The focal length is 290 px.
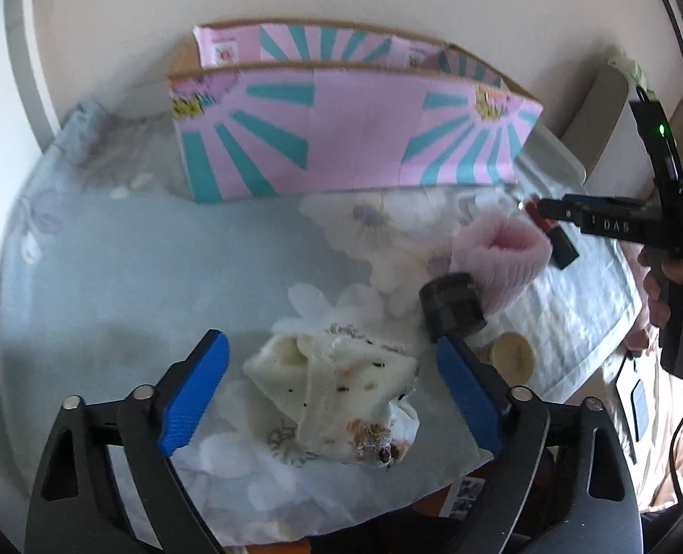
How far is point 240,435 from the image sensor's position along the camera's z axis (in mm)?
124

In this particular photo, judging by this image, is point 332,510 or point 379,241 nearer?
point 332,510

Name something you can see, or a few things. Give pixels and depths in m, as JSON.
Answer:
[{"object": "fuzzy pink sock", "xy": [506, 256], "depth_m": 0.155}, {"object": "black jar", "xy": [453, 310], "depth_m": 0.148}, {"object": "crumpled white cloth", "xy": [334, 391], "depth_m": 0.120}, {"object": "cream round lid", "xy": [513, 356], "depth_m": 0.148}]

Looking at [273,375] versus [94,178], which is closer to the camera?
[273,375]

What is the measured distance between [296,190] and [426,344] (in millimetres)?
144

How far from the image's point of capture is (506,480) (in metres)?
0.043

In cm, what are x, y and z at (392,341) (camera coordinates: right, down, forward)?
(3.1, 3.9, 17.1)

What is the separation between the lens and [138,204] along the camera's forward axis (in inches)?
7.50

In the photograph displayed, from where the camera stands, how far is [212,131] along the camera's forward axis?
0.147 metres

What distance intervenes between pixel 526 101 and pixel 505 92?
0.027m

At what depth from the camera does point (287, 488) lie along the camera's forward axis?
0.378 ft

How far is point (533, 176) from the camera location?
11.60 inches

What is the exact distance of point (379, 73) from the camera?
144 millimetres

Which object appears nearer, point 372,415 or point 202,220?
point 372,415

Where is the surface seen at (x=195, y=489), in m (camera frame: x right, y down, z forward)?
(-0.073, 0.110, 0.103)

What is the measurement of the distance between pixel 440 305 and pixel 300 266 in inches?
3.59

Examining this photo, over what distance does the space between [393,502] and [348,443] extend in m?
0.060

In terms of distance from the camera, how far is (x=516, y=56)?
27.2cm
